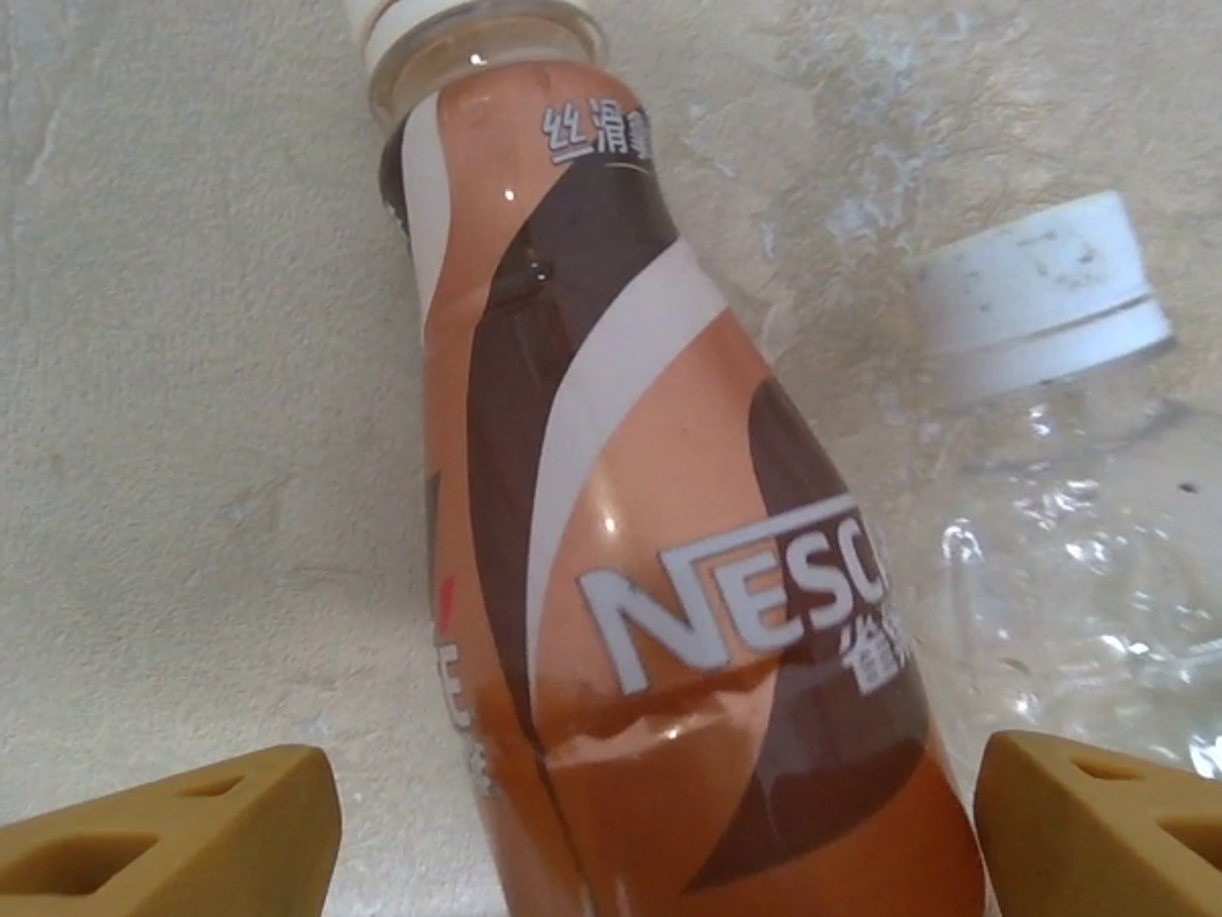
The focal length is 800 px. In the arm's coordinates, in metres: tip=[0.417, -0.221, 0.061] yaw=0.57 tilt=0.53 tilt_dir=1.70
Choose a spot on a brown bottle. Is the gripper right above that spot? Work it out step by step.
Brown bottle: pixel (652, 591)
Going straight down, the gripper lands at: (650, 774)
Gap right in the picture ~ -0.004 m
Gap up in the picture ~ 0.024 m
Picture right, in the arm's axes = (cos(yaw), sin(yaw)) = (cos(0.57), sin(0.57)) = (0.842, 0.540)
Picture up, in the arm's axes = (-sin(yaw), cos(yaw)) = (-0.540, 0.842)
Move = gap right * picture right + gap up * picture up = -0.004 * (0.842, 0.540) + 0.024 * (-0.540, 0.842) = (-0.016, 0.018) m
Target = tip + move = (0.417, -0.221) + (-0.016, 0.018) = (0.401, -0.203) m
Distance to move = sqrt((-0.016)**2 + 0.018**2) = 0.024 m
Lined up (within 0.02 m)? 0.024 >= 0.02, so no
